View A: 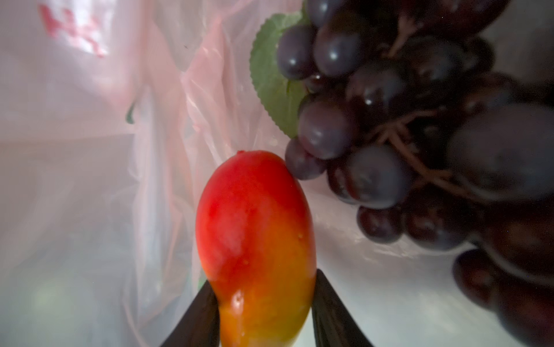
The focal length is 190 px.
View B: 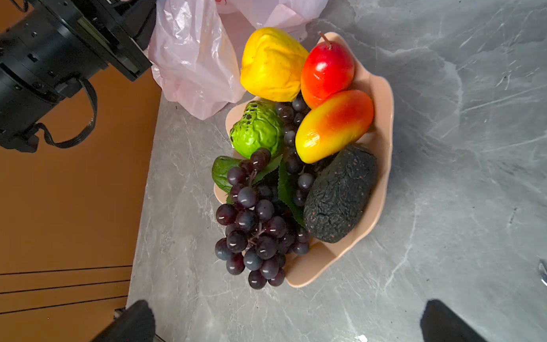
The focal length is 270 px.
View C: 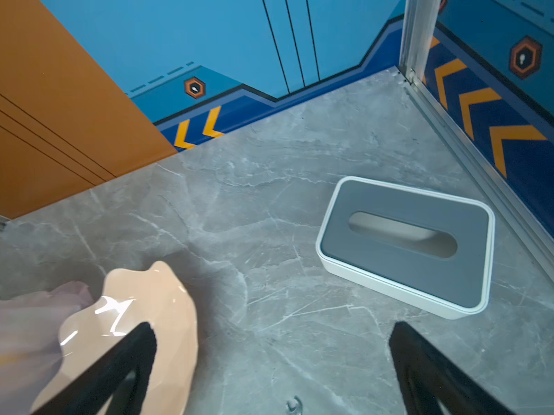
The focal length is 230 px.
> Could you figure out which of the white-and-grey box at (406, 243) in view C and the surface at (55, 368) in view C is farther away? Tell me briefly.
I'd go with the surface at (55, 368) in view C.
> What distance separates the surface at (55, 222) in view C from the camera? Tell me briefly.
Approximately 61.2 cm.
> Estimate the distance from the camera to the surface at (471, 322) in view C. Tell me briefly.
About 27.4 cm.
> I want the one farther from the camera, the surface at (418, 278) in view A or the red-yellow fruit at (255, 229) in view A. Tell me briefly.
I think the surface at (418, 278) in view A.
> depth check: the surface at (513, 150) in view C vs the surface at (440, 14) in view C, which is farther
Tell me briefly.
I think the surface at (440, 14) in view C.
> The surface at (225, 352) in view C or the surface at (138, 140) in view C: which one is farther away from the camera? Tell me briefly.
The surface at (138, 140) in view C sits farther back.
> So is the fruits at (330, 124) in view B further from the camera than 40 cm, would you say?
No
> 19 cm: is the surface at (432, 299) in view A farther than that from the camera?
No
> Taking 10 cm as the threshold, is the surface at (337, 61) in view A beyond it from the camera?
No
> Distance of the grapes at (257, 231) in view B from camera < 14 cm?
No
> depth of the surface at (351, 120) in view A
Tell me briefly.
Looks like 6.2 cm.
